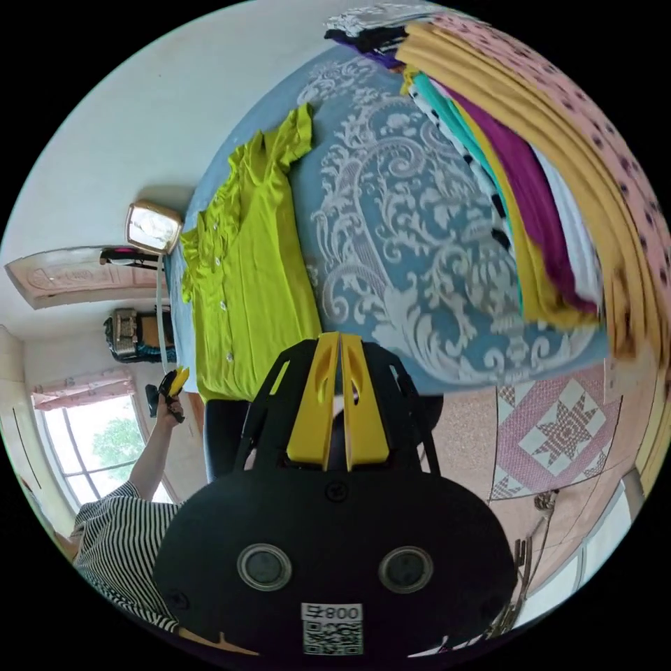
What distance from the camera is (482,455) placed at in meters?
0.588

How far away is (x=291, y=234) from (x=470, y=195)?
9.93 inches

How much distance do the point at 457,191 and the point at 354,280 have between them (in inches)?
6.20

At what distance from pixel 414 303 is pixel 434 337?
0.039m

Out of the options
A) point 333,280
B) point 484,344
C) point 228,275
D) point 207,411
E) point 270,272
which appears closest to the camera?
point 484,344

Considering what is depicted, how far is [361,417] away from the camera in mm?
71

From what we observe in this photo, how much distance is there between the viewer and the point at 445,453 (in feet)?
2.250

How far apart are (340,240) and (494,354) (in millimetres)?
221

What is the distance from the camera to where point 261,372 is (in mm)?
359

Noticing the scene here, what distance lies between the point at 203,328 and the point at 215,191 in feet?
1.633

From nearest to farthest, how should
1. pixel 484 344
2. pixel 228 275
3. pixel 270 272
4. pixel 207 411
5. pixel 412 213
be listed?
pixel 484 344 → pixel 412 213 → pixel 270 272 → pixel 228 275 → pixel 207 411

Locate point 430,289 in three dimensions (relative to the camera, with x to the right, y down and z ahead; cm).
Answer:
(9.1, -5.1, 17.8)

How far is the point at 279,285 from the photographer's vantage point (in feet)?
1.034

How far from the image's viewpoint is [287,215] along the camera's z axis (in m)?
0.279

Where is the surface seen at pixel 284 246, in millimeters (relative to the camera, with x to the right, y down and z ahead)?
(-84, -145, 275)

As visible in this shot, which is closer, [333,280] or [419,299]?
[419,299]

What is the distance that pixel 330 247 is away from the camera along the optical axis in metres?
0.247

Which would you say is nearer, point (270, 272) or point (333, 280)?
point (333, 280)

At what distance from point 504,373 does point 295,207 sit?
0.374 m

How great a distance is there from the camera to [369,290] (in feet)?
0.714

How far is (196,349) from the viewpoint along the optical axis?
23.63 inches

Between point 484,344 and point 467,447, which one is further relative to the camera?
point 467,447

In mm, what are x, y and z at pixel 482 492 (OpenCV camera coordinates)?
(656, 689, 578)
